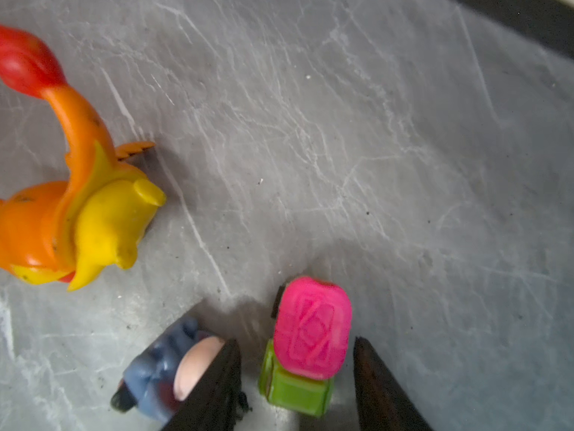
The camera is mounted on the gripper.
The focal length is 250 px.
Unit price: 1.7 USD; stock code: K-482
how far away is the point at (99, 119) from the pink-topped green block located at (311, 324)
(Unit: cm) Digits only.
8.8
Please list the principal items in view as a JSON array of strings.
["orange and yellow toy figure", "blue-grey figure with a pale rounded part", "pink and green object", "dark gripper fingers", "grey veined surface"]
How far away from the viewer does the point located at (163, 371) sit in cm? Digits only.
9.4
depth from camera for the orange spiky creature located at (62, 223)
(Unit: cm) Digits only.
7.9
From where the camera is, is the pink-topped green block located at (311, 324) the more distant one compared to the point at (524, 334)? Return a boolean.
false
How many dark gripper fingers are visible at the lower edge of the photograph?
Two fingers
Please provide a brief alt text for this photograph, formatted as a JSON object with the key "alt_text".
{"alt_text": "Small colourful objects on a grey veined surface, with dark gripper fingers at the lower edge"}
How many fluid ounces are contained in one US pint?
One US pint contains 16 US fluid ounces.
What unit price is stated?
1.7 USD
